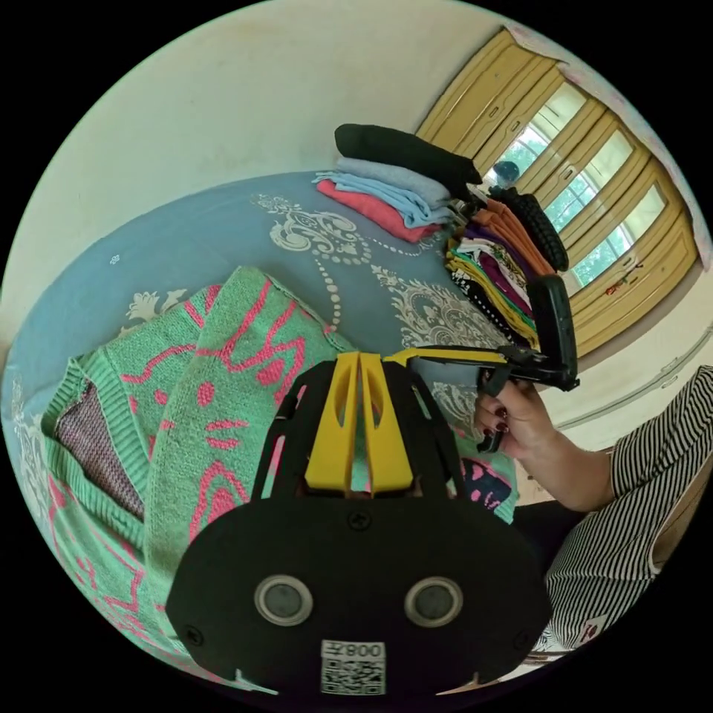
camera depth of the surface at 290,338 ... 25.5 centimeters
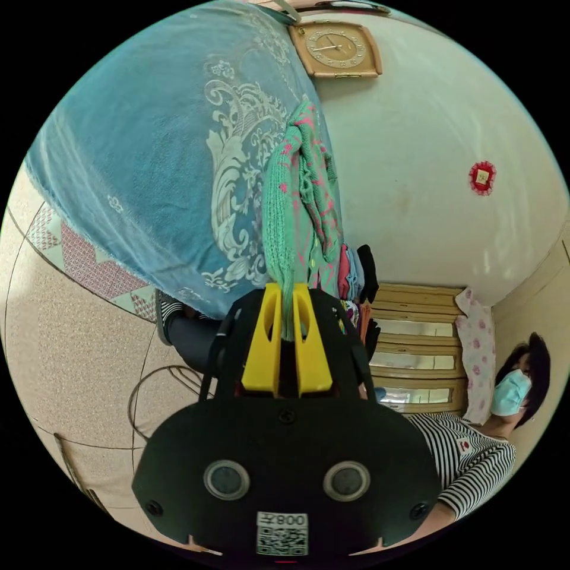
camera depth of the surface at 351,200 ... 115.3 centimeters
